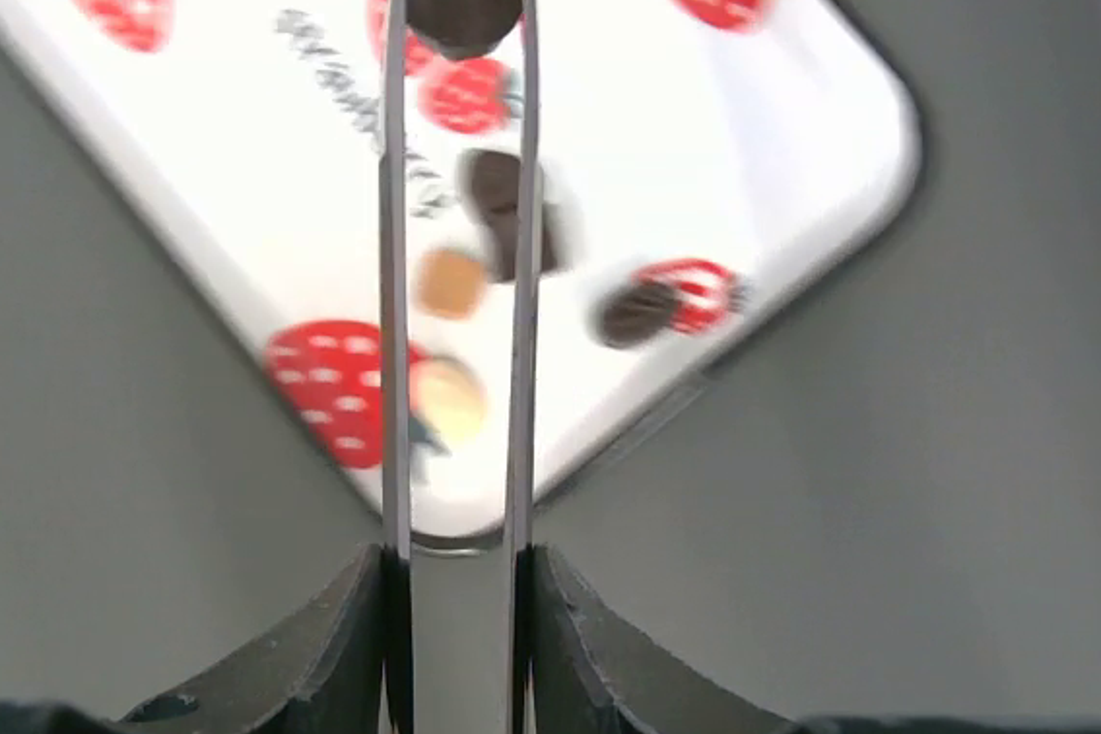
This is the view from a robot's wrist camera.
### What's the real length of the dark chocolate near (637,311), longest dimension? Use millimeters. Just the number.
34

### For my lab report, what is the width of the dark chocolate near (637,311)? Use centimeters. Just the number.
2.3

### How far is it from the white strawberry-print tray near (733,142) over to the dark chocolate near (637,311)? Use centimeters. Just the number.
7.5

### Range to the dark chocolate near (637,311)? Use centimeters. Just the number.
30.4

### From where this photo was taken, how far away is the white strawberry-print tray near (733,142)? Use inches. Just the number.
11.7

